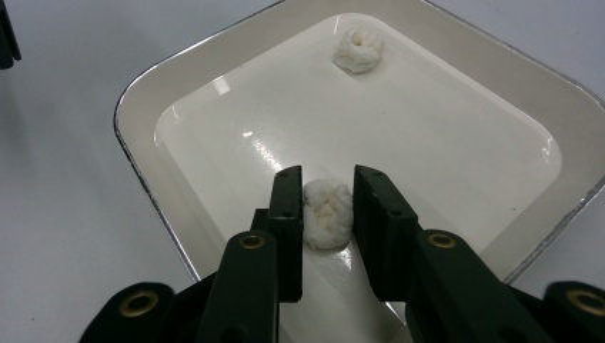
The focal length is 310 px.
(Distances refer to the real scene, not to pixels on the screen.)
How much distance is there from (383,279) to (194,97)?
12.0cm

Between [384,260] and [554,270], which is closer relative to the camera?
[384,260]

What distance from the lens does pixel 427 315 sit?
0.061 metres

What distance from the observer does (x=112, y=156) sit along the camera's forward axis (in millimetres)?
137

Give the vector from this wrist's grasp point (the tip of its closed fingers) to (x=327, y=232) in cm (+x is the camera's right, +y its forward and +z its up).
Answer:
(-0.1, -2.1, -1.1)

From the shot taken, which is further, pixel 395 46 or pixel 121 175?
pixel 395 46

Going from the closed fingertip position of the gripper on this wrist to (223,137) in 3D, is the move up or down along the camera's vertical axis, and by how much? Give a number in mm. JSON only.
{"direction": "up", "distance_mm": 21}

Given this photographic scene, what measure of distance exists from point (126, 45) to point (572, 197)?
219 millimetres

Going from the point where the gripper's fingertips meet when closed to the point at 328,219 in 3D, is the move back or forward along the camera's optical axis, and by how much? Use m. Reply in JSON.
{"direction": "back", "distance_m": 0.022}

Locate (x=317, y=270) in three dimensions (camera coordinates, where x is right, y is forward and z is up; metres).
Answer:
(0.005, 0.104, -0.033)

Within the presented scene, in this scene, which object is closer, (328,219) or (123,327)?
(123,327)

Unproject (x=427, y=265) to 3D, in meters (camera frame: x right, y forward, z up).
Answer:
(0.025, 0.060, -0.018)

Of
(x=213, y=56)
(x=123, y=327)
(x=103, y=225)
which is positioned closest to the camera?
(x=123, y=327)

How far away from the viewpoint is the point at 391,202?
0.245 ft

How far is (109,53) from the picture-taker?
17.5 centimetres

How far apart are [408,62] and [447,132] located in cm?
4.4

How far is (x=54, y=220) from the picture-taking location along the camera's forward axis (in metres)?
0.122

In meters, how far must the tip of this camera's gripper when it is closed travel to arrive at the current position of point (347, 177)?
0.013

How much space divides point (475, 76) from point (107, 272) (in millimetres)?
171

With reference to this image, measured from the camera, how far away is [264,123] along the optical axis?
0.138m

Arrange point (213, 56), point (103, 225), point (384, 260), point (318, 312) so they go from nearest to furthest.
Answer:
point (384, 260) → point (318, 312) → point (103, 225) → point (213, 56)

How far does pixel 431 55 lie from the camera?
15.1 centimetres

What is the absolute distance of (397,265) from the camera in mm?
72

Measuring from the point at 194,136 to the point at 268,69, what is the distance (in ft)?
0.166

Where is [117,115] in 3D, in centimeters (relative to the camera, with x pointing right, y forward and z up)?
(-7.4, 12.4, 2.3)

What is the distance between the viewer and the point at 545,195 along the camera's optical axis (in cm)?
10.9

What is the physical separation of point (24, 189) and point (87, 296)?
0.062 metres
